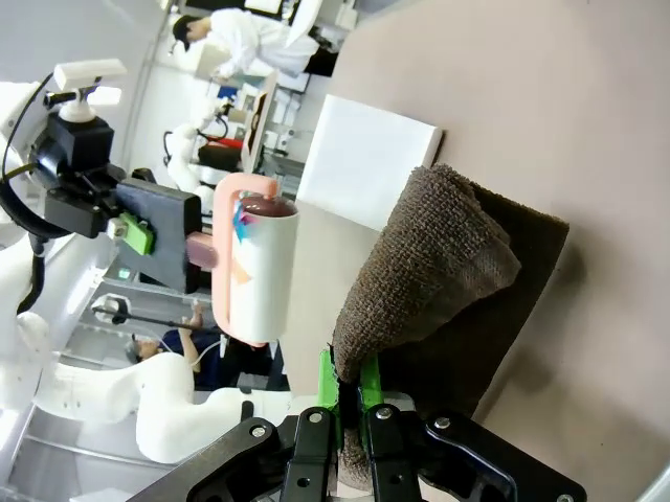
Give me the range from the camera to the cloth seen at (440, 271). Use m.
~0.131m
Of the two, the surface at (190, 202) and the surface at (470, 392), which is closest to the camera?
the surface at (470, 392)
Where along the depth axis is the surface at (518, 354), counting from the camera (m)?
~0.196m
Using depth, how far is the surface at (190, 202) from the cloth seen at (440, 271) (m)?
~0.215m
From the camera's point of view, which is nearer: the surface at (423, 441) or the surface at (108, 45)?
the surface at (423, 441)
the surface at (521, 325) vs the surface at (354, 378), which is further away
the surface at (521, 325)
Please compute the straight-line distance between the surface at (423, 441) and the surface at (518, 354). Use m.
~0.121m
